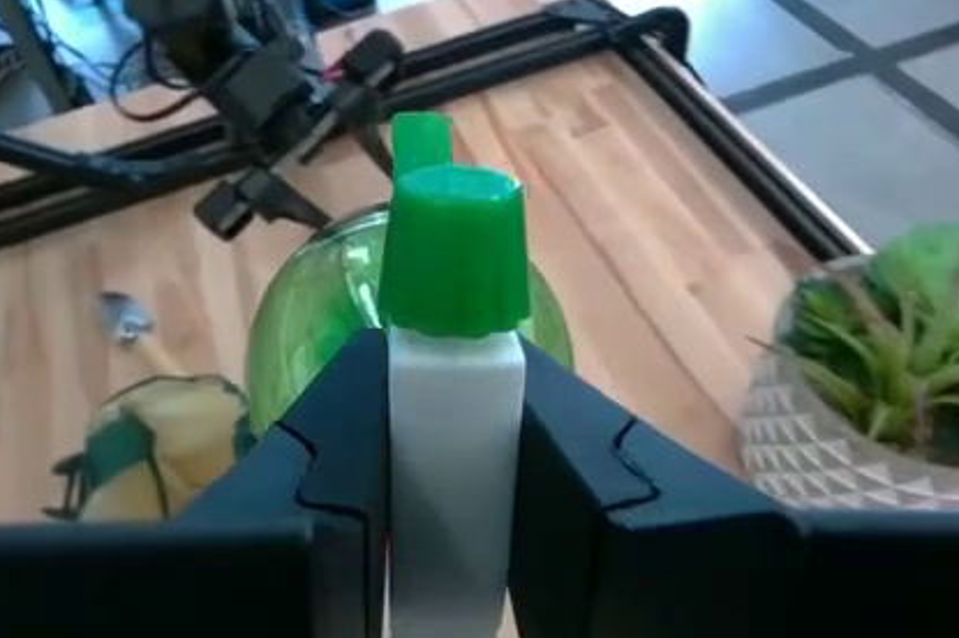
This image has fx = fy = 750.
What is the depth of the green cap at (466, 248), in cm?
8.3
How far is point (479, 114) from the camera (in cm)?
72.5
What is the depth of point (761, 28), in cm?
202.7
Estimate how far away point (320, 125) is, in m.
0.52
